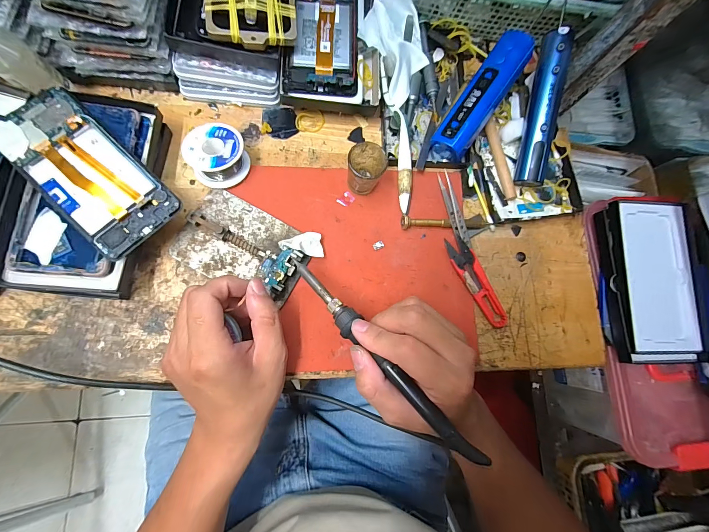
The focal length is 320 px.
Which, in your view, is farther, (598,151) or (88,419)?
(88,419)

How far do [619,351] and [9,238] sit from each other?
590 mm

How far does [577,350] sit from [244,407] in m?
0.330

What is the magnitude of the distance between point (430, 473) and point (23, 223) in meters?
0.532

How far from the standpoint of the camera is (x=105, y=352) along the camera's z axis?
0.276m

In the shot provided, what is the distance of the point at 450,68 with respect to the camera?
37.1cm

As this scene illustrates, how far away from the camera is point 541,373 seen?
498 millimetres

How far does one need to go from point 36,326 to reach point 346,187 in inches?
11.92

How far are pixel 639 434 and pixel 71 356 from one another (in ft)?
1.884

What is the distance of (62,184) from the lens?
258mm

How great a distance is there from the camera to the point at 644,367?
0.368 m

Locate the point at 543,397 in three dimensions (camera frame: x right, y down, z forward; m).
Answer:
(0.290, 0.202, 0.489)

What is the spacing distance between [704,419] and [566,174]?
0.327 m

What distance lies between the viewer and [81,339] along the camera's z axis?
27.5cm

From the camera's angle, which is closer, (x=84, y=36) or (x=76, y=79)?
(x=84, y=36)

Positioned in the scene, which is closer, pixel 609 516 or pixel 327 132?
pixel 327 132

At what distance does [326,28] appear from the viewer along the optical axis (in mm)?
324

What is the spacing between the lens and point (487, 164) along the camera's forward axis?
36.4 cm

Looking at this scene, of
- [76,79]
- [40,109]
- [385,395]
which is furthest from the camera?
[76,79]

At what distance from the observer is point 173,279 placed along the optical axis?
0.298 meters

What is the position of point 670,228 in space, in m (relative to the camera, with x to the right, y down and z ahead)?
(0.370, -0.043, 0.373)

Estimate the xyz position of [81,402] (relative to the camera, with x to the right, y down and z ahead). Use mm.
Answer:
(-725, 361, 845)

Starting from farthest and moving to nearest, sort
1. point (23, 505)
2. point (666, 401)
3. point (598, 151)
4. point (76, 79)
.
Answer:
point (23, 505)
point (598, 151)
point (666, 401)
point (76, 79)
